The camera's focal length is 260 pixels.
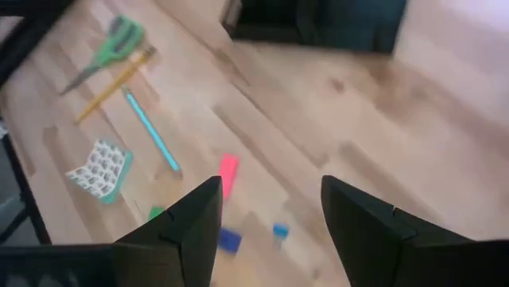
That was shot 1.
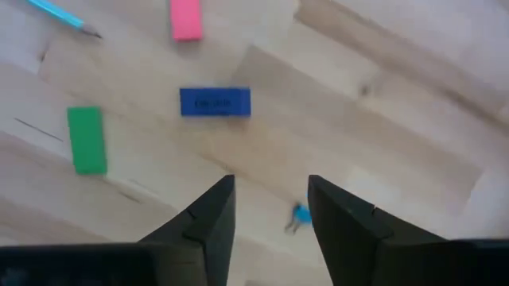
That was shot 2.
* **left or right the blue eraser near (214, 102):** left
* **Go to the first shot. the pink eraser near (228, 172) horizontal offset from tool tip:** 4.2 cm left
